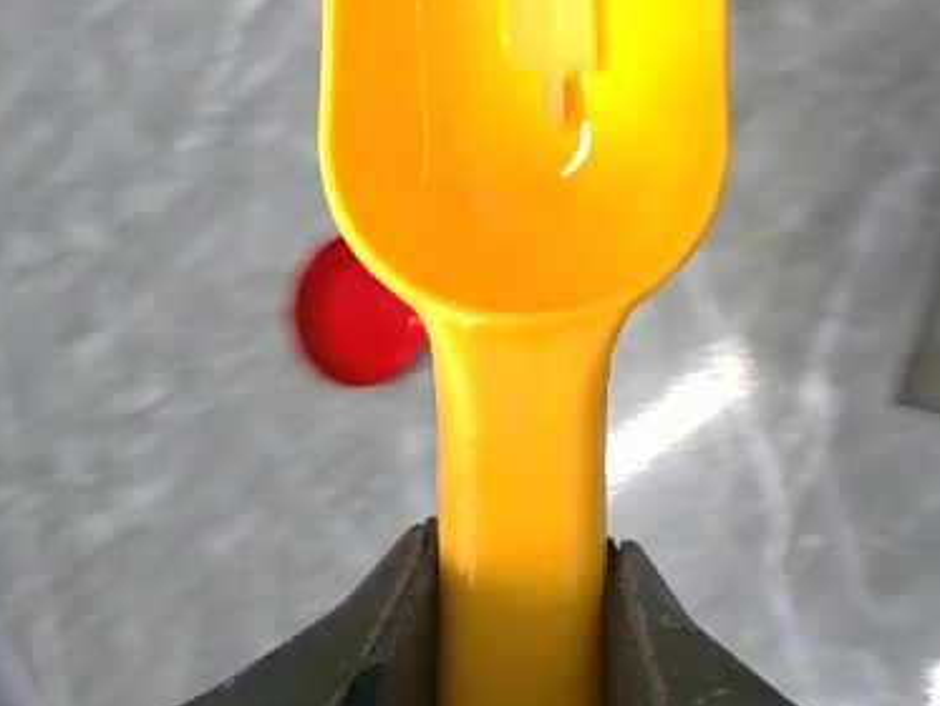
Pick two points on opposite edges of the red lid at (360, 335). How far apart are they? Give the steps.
Actual size ~ 6.0 cm
Endpoints: (303, 276), (397, 374)
Size in pixels = sqrt((397 - 303)**2 + (374 - 276)**2) = 136 px
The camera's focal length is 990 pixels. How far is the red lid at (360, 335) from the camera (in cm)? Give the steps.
Distance from the camera = focal length * actual size / size in pixels = 990 * 6.0 / 136 = 43.7 cm
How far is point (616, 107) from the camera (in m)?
0.135
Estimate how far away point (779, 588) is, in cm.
37.8
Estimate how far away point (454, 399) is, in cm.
13.3
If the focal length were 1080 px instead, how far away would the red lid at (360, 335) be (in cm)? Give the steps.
Distance from the camera = focal length * actual size / size in pixels = 1080 * 6.0 / 136 = 47.6 cm
